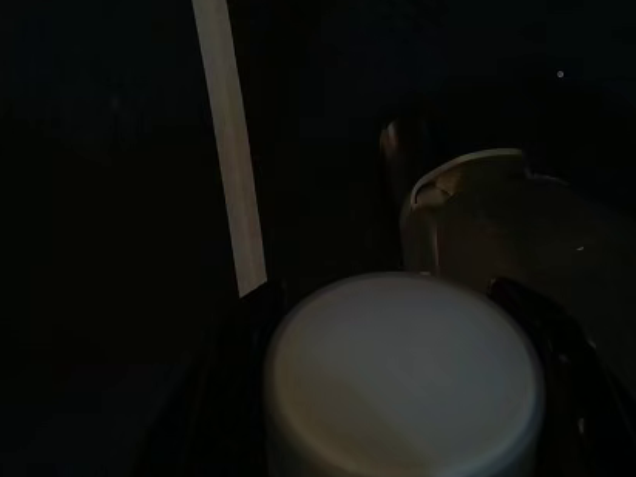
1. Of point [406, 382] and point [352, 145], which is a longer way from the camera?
point [352, 145]
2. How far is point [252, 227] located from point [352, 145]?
12.2 cm
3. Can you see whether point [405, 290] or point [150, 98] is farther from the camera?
point [150, 98]
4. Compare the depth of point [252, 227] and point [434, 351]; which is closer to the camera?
point [434, 351]
